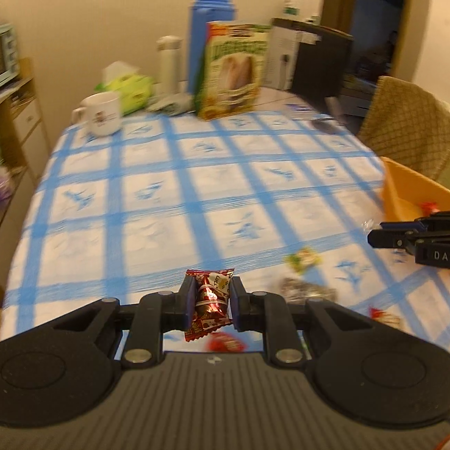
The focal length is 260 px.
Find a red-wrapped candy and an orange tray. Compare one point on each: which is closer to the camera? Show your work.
Red-wrapped candy: pixel (212, 302), depth ≈ 13.2 cm
Orange tray: pixel (407, 189), depth ≈ 43.2 cm
Depths: 13.2 < 43.2
Closer: red-wrapped candy
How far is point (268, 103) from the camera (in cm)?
72.8
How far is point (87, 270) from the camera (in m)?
0.284
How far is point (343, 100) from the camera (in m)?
2.784
